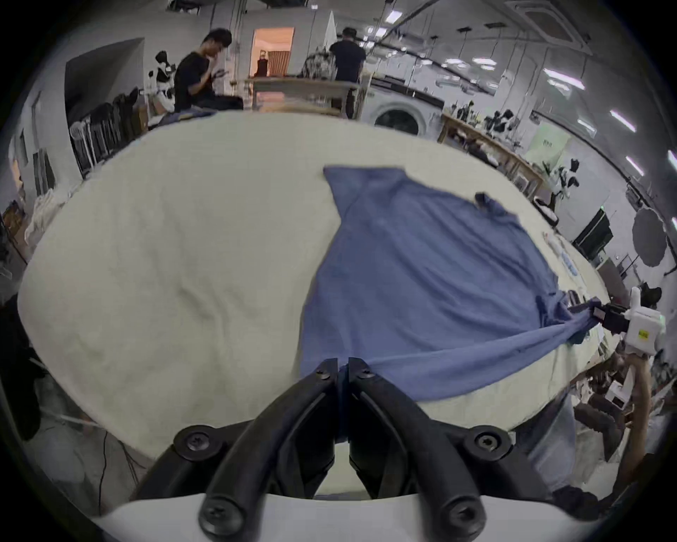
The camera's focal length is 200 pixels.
If you measured from the camera, how much farther would pixel (355,148) be than pixel (443,259)? Reply in plain English. -> Approximately 8.0 inches.
Camera distance of pixel (237,199)? Reply in plain English. -> 11.0 inches, roughly.
How far away does pixel (202,257) sit from the point where this was shot? Reply in plain English. -> Looks like 8.2 inches.
